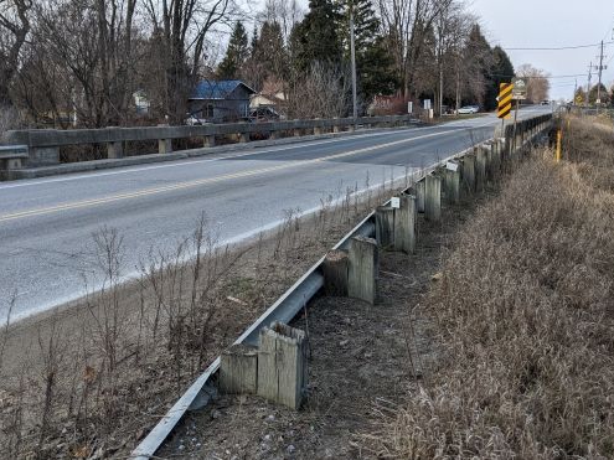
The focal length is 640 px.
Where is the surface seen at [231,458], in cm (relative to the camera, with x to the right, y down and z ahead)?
(-34, 101, 283)

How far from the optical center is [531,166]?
12.9 m

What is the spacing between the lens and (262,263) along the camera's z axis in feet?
21.1

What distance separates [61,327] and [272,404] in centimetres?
221

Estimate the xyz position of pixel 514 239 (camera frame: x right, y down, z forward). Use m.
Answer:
(2.06, 0.10, 6.47)

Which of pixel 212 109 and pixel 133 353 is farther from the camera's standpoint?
pixel 212 109

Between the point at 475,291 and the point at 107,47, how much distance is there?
21.3m

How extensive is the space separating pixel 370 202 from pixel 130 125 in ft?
53.2

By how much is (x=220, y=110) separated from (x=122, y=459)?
3551 cm

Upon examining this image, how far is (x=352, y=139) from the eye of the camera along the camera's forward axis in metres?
29.8

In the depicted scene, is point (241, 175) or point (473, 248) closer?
point (473, 248)

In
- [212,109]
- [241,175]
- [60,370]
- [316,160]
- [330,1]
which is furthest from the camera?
[330,1]

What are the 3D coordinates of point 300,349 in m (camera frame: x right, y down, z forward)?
(-0.03, 0.58, 3.13)

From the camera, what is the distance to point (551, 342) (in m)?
3.86

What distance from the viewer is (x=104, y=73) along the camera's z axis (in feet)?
72.7

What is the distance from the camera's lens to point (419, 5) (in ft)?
240

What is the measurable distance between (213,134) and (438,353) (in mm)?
19411

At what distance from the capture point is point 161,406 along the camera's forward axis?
334 centimetres

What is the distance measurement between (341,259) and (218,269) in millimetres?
1715

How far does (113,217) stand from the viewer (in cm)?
901

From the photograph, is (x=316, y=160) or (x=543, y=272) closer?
(x=543, y=272)

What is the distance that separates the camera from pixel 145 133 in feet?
61.8

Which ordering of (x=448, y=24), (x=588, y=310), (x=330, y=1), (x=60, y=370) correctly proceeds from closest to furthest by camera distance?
(x=60, y=370)
(x=588, y=310)
(x=330, y=1)
(x=448, y=24)
